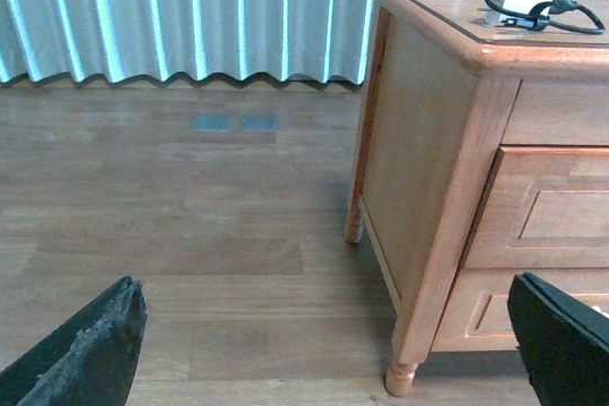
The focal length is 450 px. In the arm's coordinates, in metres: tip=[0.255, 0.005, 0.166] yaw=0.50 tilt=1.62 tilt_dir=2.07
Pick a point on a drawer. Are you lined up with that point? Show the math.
Drawer: at (559, 208)
Spot straight below the gripper: below the picture
Offset right in the picture ≈ 0.271 m
Offset up in the picture ≈ 0.311 m
Picture right, in the arm's axes = (cos(yaw), sin(yaw)) = (cos(0.50), sin(0.50)) = (0.878, 0.479)
Picture up, in the arm's axes = (-sin(yaw), cos(yaw)) = (-0.479, 0.878)
Move = offset right × picture right + offset up × picture up = 0.271 × (0.878, 0.479) + 0.311 × (-0.479, 0.878) = (0.089, 0.403) m
New position = tip + move = (0.255, 0.005) + (0.089, 0.403) = (0.344, 0.408) m
Distance to move = √(0.089² + 0.403²) = 0.413 m
Lined up (within 0.02 m)? 0.413 ≥ 0.02, so no
